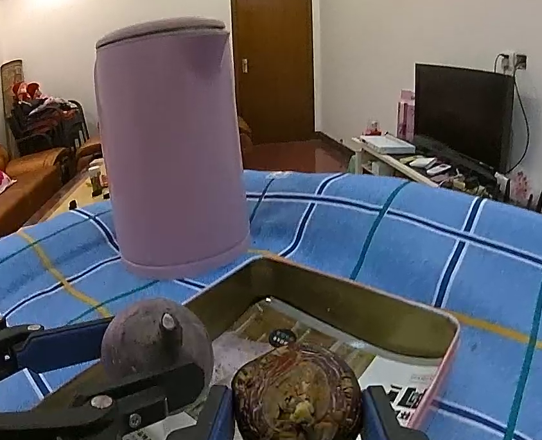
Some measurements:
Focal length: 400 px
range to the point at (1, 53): 3.44 m
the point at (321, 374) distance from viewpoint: 0.11 m
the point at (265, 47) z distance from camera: 4.05 m
